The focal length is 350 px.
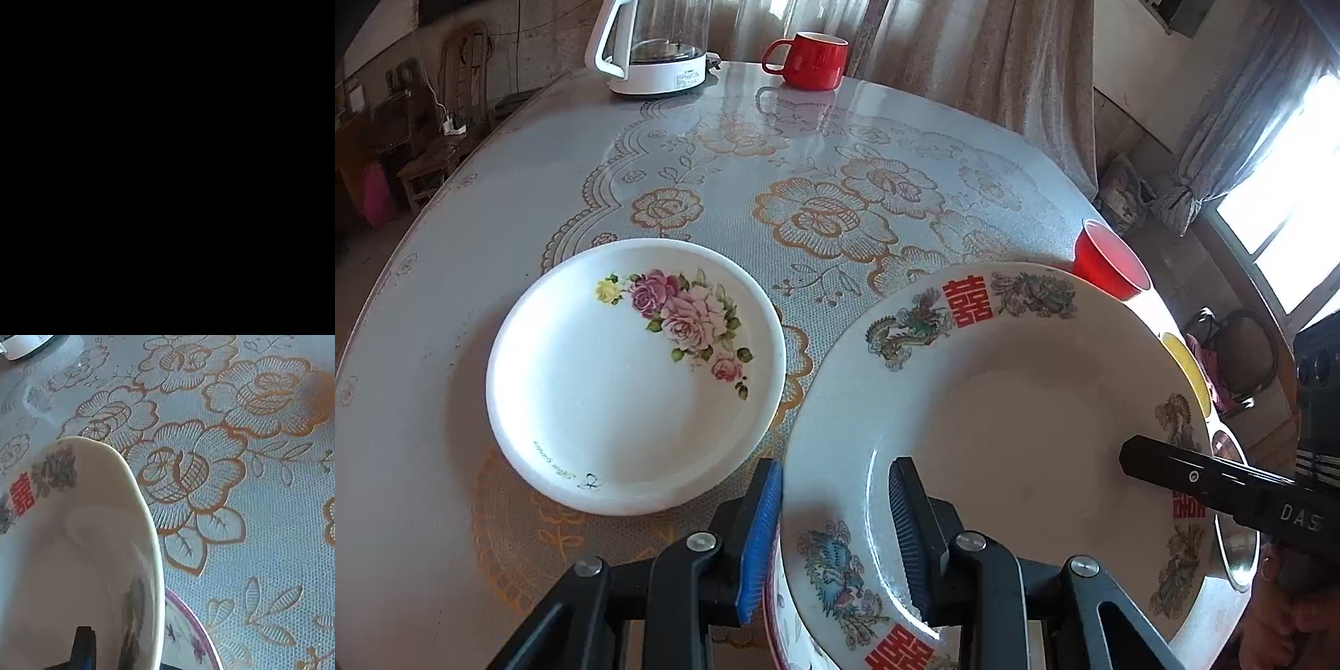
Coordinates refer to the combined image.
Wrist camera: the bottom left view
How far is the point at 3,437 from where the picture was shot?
409 mm

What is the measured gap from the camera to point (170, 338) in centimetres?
38.4

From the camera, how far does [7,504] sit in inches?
7.22

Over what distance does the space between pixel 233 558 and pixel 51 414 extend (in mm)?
284

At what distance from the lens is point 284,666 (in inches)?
6.35

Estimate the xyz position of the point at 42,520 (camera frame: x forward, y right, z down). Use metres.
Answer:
(0.166, -0.061, 0.009)

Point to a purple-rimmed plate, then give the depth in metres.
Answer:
(195, 648), 0.153 metres

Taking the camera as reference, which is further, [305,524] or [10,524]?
[305,524]

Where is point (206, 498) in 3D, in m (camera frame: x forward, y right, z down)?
(0.240, 0.026, -0.003)

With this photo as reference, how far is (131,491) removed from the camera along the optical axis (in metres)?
0.12

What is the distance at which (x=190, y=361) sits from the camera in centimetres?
34.1

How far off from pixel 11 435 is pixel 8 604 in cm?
29.3

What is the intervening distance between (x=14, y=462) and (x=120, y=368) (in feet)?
0.53

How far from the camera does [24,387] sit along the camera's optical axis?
0.47m

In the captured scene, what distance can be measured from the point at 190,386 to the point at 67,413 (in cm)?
14.3

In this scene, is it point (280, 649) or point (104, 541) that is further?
point (280, 649)

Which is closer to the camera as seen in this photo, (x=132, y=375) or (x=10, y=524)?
(x=10, y=524)

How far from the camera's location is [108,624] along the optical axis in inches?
4.83
